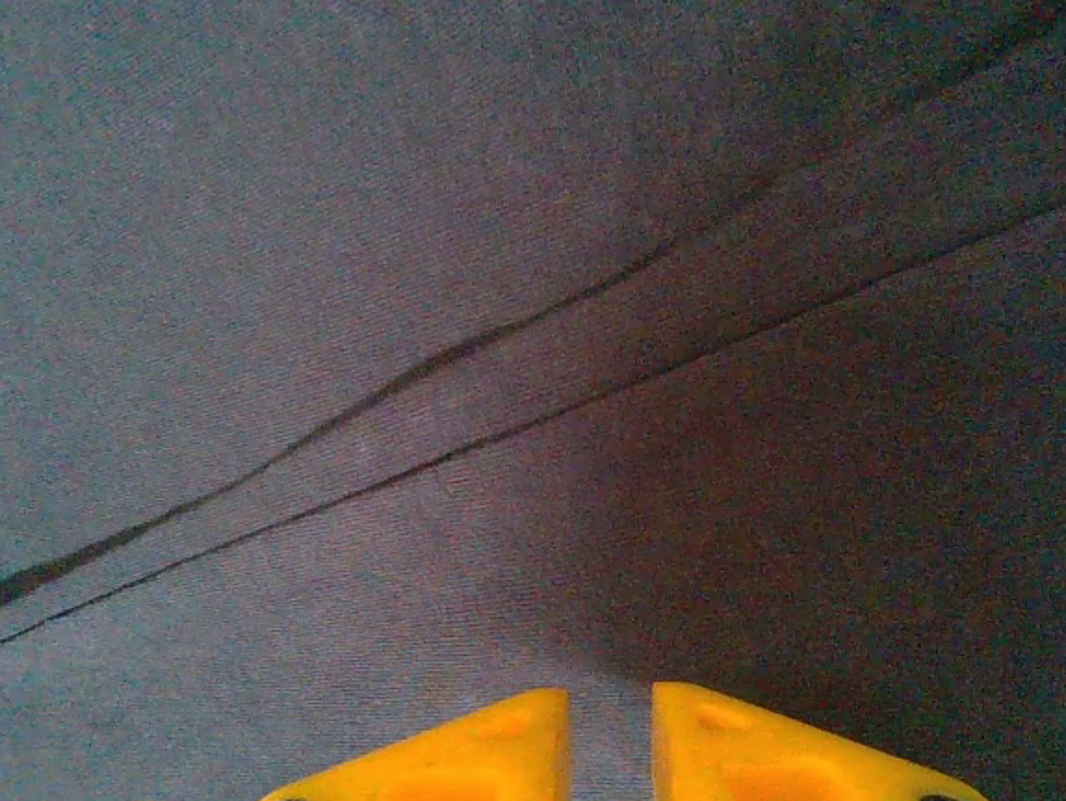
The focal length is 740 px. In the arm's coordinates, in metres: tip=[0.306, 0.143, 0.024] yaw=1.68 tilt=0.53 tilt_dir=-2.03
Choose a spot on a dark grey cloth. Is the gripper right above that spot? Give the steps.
Dark grey cloth: at (840, 465)
Spot straight below the gripper: (650, 677)
Gap right in the picture ≈ 0.025 m
Gap up in the picture ≈ 0.033 m
Picture right, in the arm's axes = (cos(yaw), sin(yaw)) = (cos(1.68), sin(1.68)) = (-0.109, 0.994)
Picture up, in the arm's axes = (-sin(yaw), cos(yaw)) = (-0.994, -0.109)
Move = gap right × picture right + gap up × picture up = 0.025 × (-0.109, 0.994) + 0.033 × (-0.994, -0.109) = (-0.036, 0.021) m
Goal = tip + move = (0.306, 0.143) + (-0.036, 0.021) = (0.270, 0.164) m
Distance to move = √((-0.036)² + 0.021²) = 0.042 m
Lined up (within 0.02 m)? 0.042 ≥ 0.02, so no
